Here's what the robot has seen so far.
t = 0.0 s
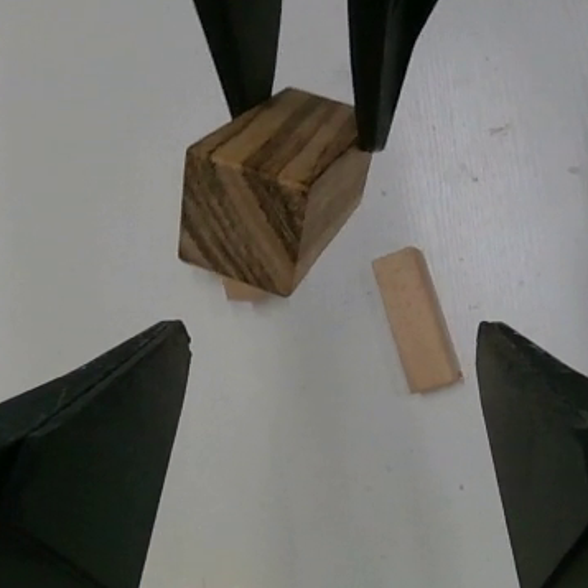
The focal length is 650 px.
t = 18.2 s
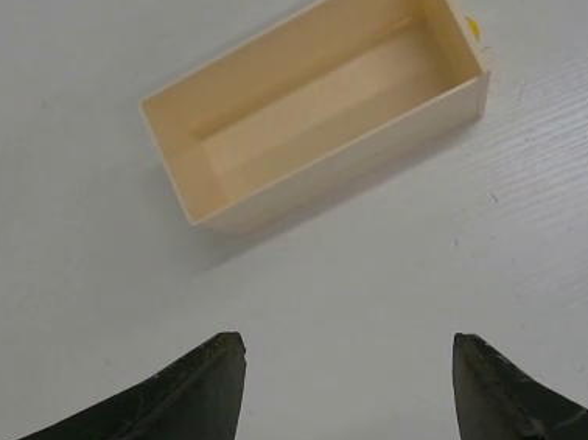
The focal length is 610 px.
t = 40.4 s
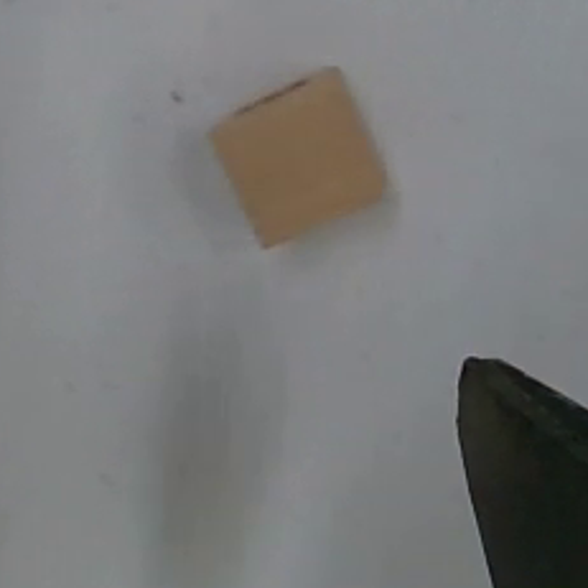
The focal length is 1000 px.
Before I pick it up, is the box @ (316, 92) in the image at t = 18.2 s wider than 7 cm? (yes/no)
yes
